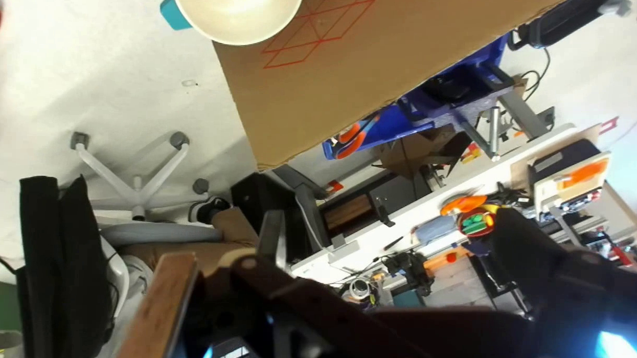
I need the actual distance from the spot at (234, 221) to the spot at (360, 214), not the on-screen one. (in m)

approximately 0.58 meters

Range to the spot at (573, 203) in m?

approximately 1.37 meters

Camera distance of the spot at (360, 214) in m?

approximately 1.80 meters

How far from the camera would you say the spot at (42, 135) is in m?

approximately 1.38 meters

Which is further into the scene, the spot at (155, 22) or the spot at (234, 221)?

the spot at (234, 221)

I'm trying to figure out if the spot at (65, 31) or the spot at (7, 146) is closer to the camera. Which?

the spot at (65, 31)

